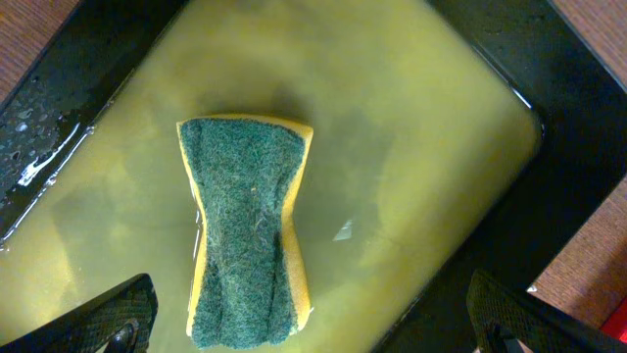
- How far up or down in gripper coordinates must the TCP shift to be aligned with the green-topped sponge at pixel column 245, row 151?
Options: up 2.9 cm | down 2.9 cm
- up 2.9 cm
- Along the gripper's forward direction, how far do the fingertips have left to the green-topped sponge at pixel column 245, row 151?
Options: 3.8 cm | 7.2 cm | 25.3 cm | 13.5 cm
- 3.8 cm
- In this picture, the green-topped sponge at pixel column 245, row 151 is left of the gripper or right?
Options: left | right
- left
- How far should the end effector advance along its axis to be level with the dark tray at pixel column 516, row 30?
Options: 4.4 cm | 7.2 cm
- 7.2 cm
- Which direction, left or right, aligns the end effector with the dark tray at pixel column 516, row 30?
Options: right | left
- right
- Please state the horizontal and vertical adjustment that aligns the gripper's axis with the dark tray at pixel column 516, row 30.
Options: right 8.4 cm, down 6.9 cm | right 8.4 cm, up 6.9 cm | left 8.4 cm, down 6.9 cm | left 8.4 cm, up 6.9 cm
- right 8.4 cm, up 6.9 cm
